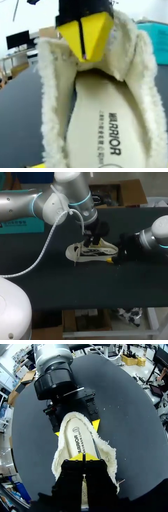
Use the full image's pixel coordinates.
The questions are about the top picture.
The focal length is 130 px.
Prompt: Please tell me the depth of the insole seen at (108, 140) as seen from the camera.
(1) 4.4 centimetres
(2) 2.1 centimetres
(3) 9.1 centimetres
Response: (3) 9.1 centimetres

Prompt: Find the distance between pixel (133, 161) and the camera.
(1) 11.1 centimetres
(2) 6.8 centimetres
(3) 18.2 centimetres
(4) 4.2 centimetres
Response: (2) 6.8 centimetres

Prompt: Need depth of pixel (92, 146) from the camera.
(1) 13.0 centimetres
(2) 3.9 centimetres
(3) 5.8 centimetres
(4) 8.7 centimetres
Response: (4) 8.7 centimetres

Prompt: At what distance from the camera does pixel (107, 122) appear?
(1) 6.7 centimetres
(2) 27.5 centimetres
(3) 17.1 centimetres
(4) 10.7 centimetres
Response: (4) 10.7 centimetres

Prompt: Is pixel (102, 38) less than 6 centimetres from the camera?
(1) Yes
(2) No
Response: (2) No

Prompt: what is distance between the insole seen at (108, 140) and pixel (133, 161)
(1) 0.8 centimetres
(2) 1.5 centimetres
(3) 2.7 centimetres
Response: (3) 2.7 centimetres

